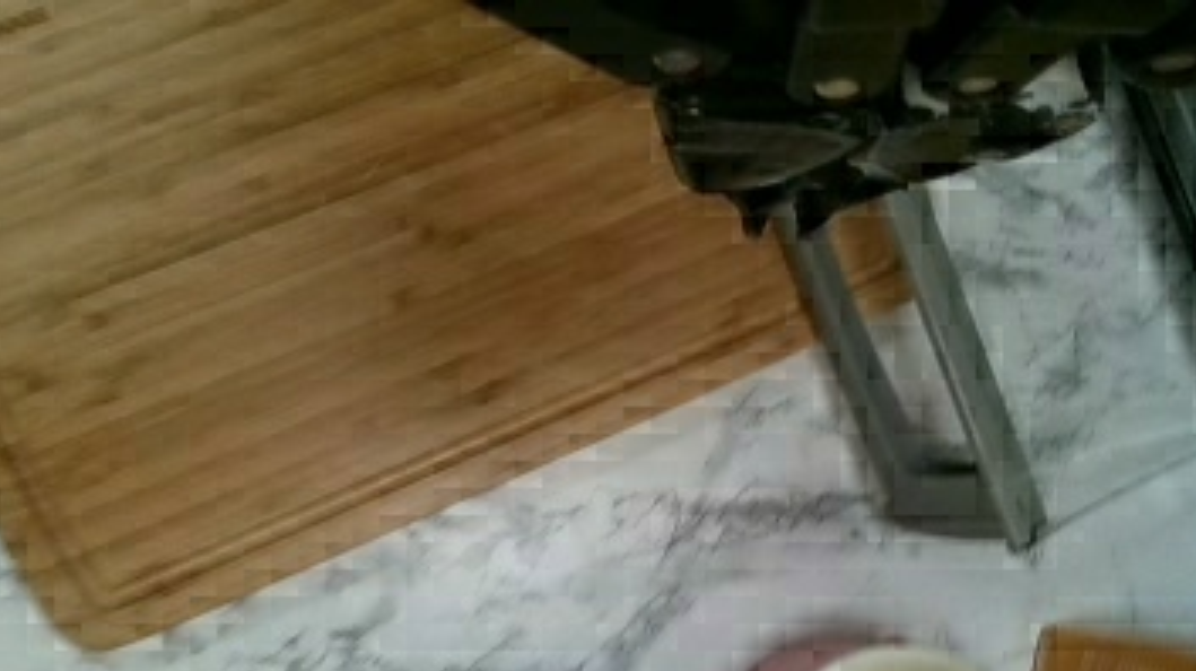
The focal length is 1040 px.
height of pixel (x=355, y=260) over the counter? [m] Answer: It's 0.018 m up.
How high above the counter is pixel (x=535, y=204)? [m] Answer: It's 0.018 m up.
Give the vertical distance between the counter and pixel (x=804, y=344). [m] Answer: Its height is 0.019 m.
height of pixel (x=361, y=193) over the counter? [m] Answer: It's 0.018 m up.
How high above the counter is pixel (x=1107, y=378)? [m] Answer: Its height is 0.000 m.
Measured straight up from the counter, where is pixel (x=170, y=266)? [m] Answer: It's 0.017 m up.
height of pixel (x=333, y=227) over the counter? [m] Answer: Its height is 0.018 m.
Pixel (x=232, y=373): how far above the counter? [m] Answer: It's 0.016 m up.
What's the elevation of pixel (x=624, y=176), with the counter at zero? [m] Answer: Its height is 0.018 m.
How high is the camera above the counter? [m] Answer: It's 0.454 m up.
